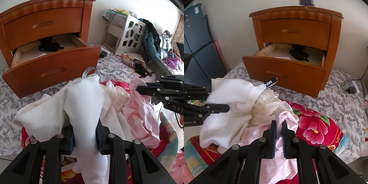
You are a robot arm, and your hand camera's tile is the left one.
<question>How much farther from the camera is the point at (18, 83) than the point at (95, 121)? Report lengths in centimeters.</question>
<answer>12.4 cm.</answer>
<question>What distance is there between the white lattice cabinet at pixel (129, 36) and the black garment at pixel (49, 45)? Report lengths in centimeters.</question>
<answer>74.3 cm.</answer>
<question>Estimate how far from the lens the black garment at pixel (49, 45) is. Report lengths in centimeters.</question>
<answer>39.5 cm.</answer>
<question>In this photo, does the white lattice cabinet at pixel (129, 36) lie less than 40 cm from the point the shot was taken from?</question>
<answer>No.</answer>
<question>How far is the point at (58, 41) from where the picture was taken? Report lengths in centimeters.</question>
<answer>45.8 cm.</answer>
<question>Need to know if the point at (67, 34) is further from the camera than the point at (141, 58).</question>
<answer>No.</answer>
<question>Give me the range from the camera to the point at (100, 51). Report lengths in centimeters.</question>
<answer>72.9 cm.</answer>
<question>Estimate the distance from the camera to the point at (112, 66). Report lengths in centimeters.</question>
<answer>66.8 cm.</answer>
